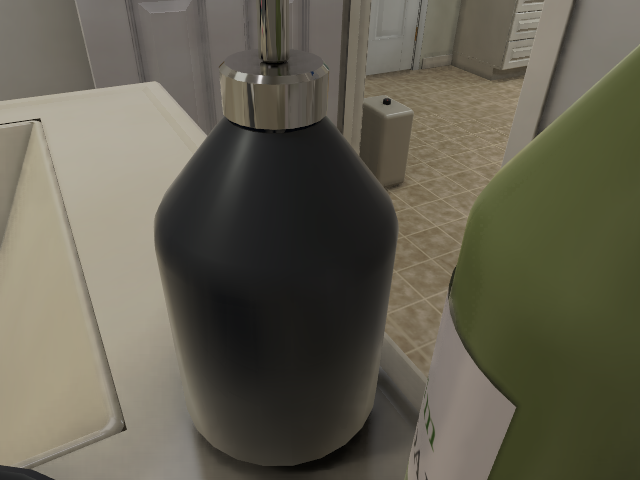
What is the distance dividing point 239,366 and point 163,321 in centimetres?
10.4

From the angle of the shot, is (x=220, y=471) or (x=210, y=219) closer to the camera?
(x=210, y=219)

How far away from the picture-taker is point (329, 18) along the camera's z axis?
1.454 metres

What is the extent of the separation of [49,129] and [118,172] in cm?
10.6

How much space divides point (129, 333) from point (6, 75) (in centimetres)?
133.0

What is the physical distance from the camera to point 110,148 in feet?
1.240

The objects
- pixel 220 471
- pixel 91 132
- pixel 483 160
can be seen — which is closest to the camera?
pixel 220 471

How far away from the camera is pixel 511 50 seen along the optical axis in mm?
3320

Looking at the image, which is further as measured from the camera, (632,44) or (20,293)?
(632,44)

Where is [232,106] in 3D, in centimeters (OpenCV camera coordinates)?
(-2.2, -3.3, 12.3)

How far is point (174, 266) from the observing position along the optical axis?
131mm

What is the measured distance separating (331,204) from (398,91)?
3.295 m

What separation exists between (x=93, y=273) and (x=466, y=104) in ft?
10.219

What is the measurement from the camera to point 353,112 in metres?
1.725

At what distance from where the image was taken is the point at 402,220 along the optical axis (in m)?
1.967

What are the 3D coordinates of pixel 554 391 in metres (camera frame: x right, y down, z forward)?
(0.028, 0.018, 0.060)

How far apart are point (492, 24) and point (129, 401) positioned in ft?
12.142

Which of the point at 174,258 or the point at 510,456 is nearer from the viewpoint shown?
the point at 510,456

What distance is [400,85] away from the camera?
10.962 ft

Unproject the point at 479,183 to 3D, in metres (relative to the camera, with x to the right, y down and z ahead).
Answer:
(0.715, -0.253, 2.237)

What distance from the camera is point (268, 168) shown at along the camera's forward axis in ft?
0.403

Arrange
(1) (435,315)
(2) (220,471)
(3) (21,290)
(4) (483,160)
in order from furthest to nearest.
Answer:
(4) (483,160), (1) (435,315), (3) (21,290), (2) (220,471)

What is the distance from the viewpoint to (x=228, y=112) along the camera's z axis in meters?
0.125
